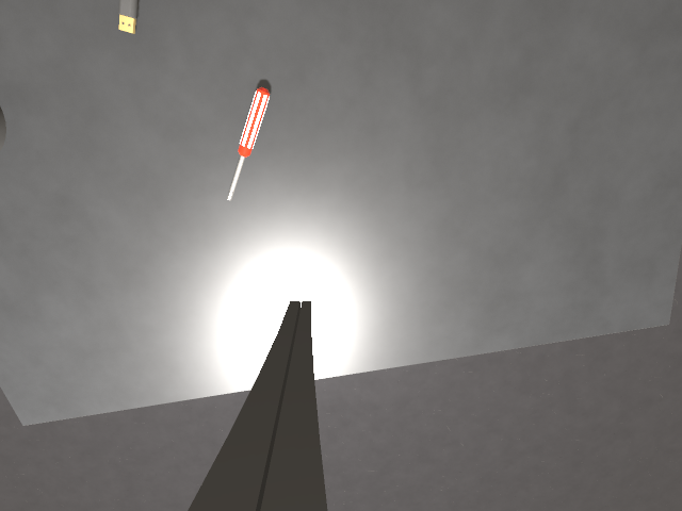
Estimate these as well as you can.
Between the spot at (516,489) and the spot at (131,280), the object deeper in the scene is the spot at (516,489).
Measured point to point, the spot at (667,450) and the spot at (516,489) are 55.2cm apart.
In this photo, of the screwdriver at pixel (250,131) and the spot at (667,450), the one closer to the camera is the screwdriver at pixel (250,131).
